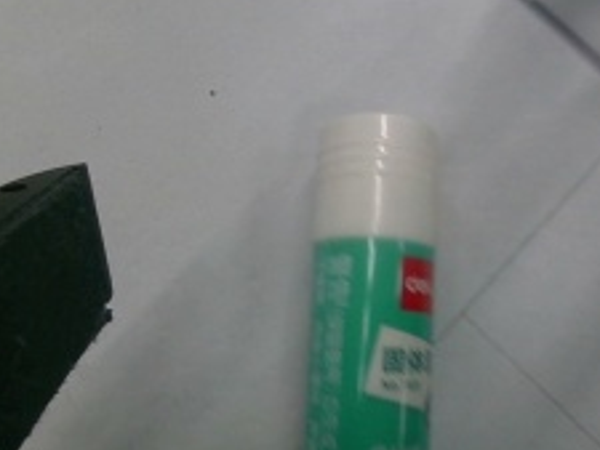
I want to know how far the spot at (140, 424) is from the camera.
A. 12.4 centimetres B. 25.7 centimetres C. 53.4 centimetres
A. 12.4 centimetres

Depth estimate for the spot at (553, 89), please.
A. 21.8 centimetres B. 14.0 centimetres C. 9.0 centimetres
B. 14.0 centimetres

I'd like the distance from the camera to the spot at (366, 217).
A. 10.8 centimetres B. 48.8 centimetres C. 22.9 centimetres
A. 10.8 centimetres

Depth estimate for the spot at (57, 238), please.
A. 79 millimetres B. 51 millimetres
A. 79 millimetres

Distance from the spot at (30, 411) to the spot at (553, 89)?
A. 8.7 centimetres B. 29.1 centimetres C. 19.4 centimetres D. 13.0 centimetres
D. 13.0 centimetres

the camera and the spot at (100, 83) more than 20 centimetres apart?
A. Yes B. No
B. No

